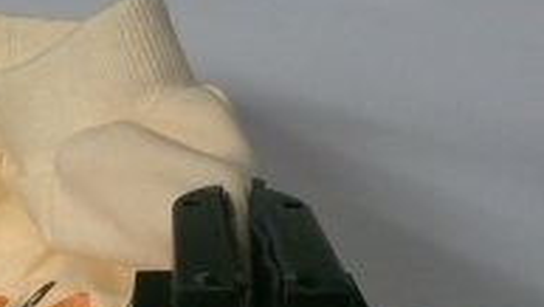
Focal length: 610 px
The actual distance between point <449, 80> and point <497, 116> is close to 0.02m.
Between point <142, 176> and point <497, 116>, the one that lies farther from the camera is point <497, 116>.
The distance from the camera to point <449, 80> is 0.21m.
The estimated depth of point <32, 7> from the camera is 0.29m.
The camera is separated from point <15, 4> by 0.30m.
